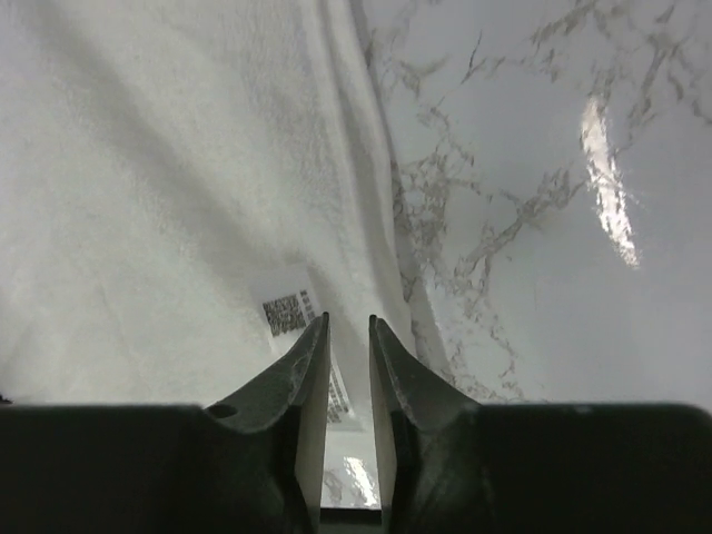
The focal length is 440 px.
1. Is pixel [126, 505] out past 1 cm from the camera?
yep
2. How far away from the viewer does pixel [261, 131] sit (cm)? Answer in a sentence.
From the viewpoint of this photo, pixel [261, 131] is 19.3 cm away.
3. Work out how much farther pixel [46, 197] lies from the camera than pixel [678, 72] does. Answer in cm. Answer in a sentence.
The depth gap between pixel [678, 72] and the farther pixel [46, 197] is 12.5 cm.
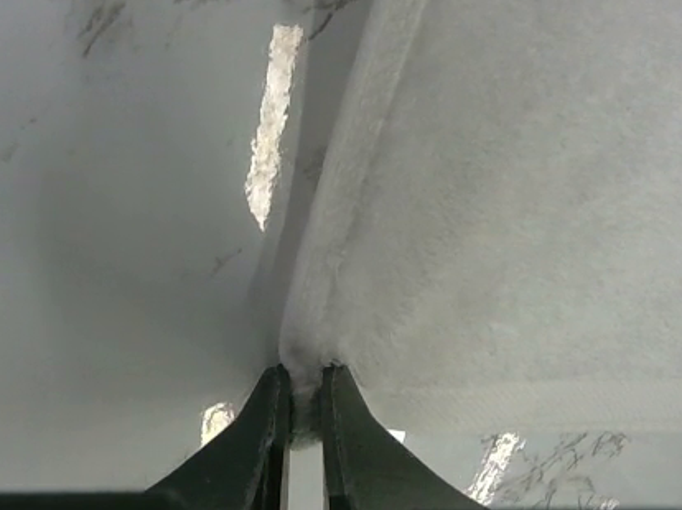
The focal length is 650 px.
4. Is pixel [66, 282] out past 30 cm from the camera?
nope
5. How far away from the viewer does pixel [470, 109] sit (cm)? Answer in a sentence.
From the viewpoint of this photo, pixel [470, 109] is 13.3 cm away.
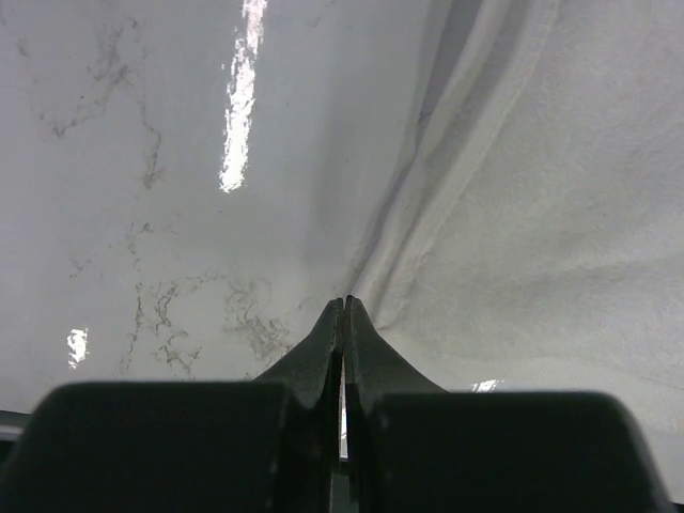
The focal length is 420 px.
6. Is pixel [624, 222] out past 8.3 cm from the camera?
yep
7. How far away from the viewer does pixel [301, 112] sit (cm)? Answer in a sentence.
From the viewpoint of this photo, pixel [301, 112] is 13.9 cm away.
